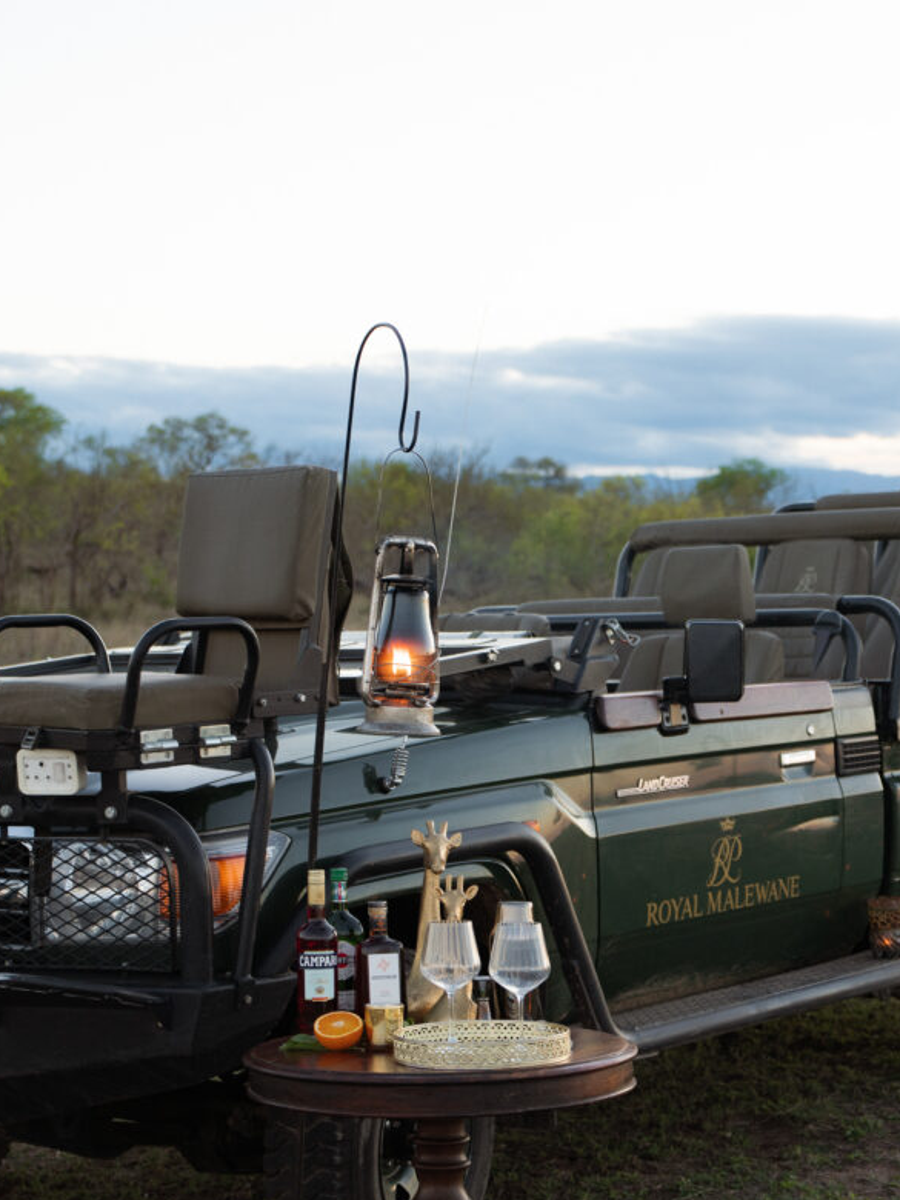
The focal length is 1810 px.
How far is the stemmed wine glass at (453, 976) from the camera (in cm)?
393.9
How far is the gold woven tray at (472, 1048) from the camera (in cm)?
377.3
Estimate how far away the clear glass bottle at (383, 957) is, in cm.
399.2
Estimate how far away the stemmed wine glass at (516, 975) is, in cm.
397.5
